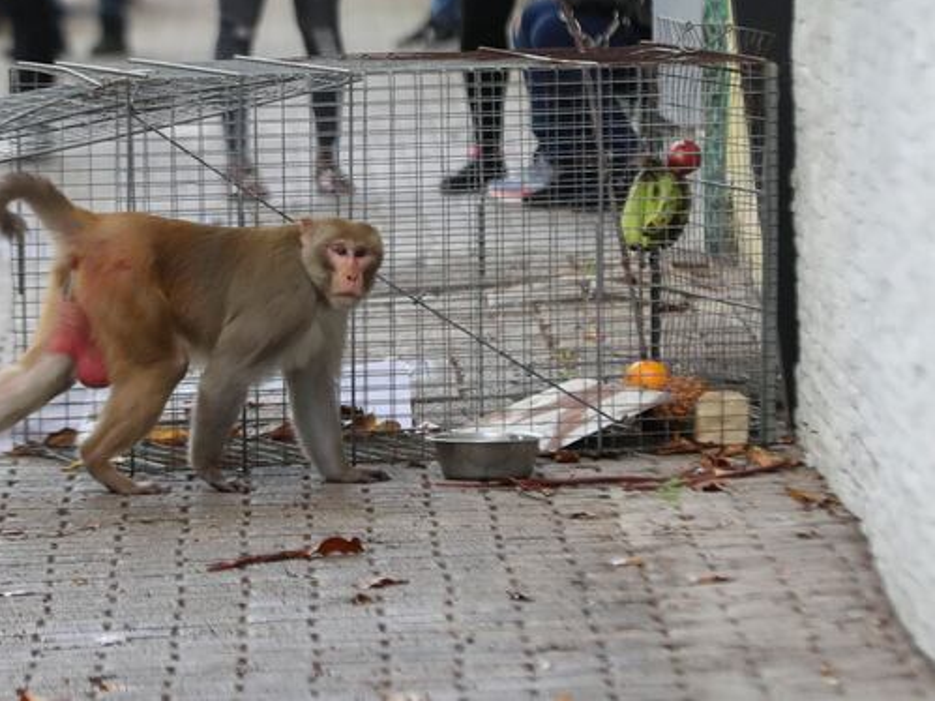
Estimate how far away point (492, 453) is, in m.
12.992
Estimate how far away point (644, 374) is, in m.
13.656
